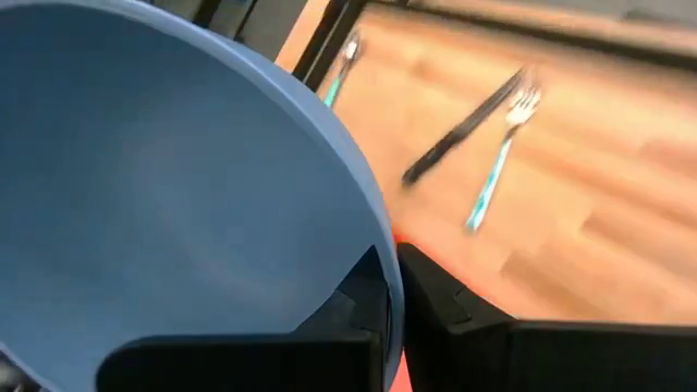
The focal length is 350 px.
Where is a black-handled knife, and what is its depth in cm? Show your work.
Pixel: (459, 134)
Opposite edges: (403, 183), (522, 77)
Apparent size = √((522 − 403)² + (183 − 77)²) = 159 px
Real size ≈ 21.1 cm
Distance from the camera = focal length × real size ÷ apparent size = 350 × 21.1 ÷ 159 = 46.4 cm
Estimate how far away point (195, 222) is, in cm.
13.9
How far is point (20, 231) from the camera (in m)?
0.127
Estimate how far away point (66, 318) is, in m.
0.135
